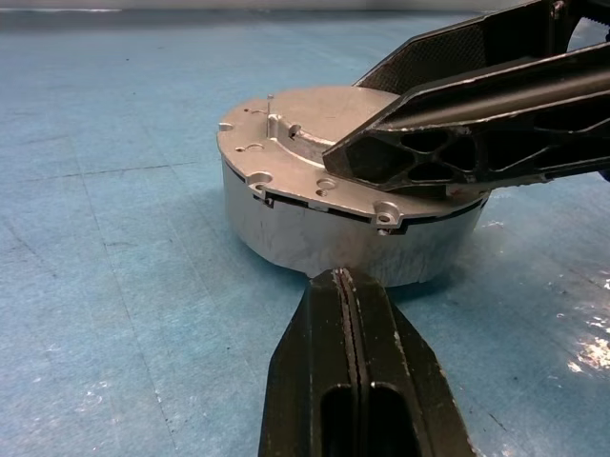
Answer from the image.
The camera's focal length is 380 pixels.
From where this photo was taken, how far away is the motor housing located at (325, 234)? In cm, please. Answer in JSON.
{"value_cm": 10.1}
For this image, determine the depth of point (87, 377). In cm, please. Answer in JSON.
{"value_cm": 9.6}
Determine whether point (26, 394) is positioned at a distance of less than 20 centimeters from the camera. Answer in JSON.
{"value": true}
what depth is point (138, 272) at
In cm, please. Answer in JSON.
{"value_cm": 12.5}
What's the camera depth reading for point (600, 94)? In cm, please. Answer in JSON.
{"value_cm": 6.9}
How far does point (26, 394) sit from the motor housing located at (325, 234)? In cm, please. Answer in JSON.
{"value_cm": 8.5}
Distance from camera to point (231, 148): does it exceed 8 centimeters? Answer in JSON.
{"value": true}
